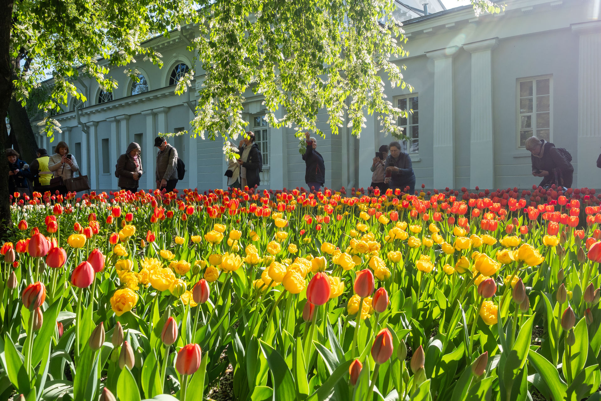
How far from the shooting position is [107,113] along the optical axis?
23.9 m

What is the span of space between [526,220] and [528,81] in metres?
8.60

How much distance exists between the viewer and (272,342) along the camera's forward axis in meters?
1.39

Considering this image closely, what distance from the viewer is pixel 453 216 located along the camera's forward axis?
145 inches

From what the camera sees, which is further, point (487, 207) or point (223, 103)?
point (223, 103)

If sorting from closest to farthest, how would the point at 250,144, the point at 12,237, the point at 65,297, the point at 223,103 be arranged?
the point at 65,297 → the point at 12,237 → the point at 223,103 → the point at 250,144

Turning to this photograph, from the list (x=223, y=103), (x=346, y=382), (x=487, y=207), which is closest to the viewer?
(x=346, y=382)

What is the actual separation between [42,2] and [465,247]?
521 cm

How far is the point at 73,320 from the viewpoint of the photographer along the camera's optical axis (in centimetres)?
159

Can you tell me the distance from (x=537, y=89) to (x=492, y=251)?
11.1m

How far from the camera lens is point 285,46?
20.5 feet

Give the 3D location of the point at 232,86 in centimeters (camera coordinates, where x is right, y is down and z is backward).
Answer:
(-94, -157, -616)

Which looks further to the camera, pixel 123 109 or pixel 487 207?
pixel 123 109

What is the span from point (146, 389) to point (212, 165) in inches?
712

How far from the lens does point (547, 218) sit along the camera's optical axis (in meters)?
3.16

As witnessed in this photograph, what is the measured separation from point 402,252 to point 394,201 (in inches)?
51.3

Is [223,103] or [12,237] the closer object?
[12,237]

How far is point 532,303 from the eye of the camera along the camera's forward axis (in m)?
2.04

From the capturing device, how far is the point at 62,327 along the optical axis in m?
1.52

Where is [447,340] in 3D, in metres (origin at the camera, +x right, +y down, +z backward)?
(0.49, 0.46, -1.48)

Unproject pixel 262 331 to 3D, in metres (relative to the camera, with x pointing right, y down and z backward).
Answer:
(-0.13, 0.45, -1.53)

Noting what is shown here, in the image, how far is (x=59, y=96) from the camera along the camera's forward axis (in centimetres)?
704

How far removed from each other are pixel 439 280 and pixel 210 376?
126cm
